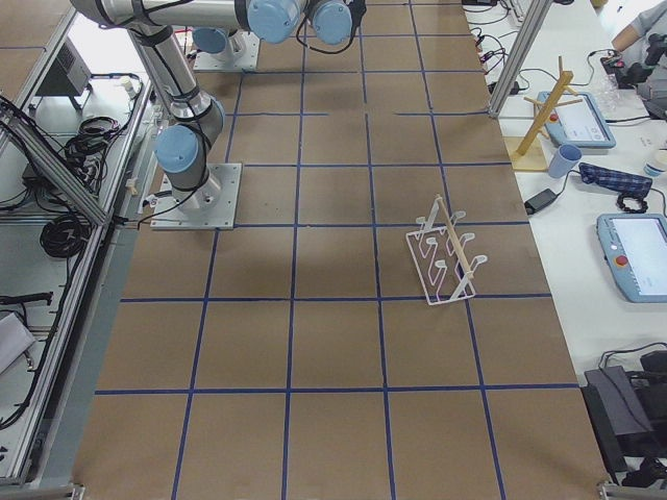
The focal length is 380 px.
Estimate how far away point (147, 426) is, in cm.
90.9
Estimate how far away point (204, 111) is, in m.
1.07
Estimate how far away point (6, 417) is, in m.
1.52
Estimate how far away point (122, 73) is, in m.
2.46
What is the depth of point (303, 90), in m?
1.49
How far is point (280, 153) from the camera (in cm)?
133.3
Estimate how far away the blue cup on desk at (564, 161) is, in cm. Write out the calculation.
Edge pixels: (556, 177), (573, 145)
Real size ≈ 12.2 cm
Size in the image = sqrt((573 - 556)^2 + (177 - 145)^2) = 36 px
Depth = focal length * real size / size in the image = 380 * 12.2 / 36 = 128.8 cm
